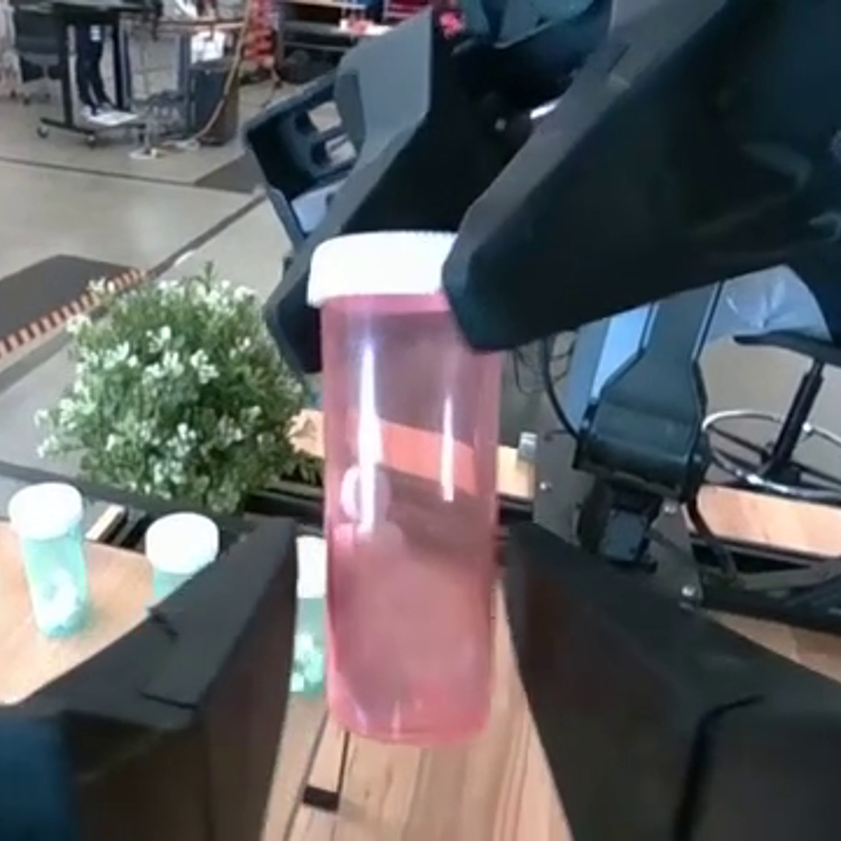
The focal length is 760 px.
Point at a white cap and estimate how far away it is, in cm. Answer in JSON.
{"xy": [43, 503], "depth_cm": 29.8}
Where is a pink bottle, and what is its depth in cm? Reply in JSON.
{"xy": [412, 386], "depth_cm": 9.9}
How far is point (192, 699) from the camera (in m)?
0.06
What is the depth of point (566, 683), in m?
0.09
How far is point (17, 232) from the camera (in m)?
3.70
